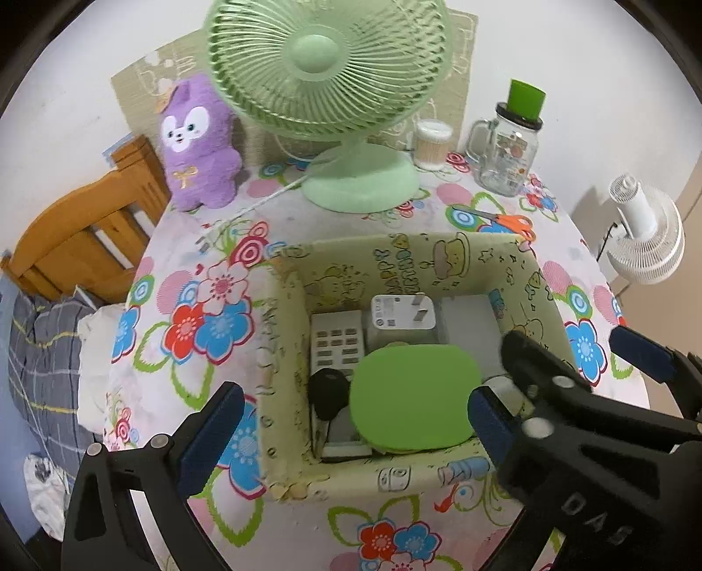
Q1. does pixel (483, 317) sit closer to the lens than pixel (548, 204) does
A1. Yes

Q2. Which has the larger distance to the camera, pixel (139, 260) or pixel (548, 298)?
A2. Pixel (139, 260)

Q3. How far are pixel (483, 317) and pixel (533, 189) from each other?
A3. 0.345 metres

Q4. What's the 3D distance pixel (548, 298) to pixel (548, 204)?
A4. 0.326 metres

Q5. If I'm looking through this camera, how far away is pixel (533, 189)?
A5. 0.373 metres

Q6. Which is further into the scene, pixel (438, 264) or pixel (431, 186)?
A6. Pixel (431, 186)

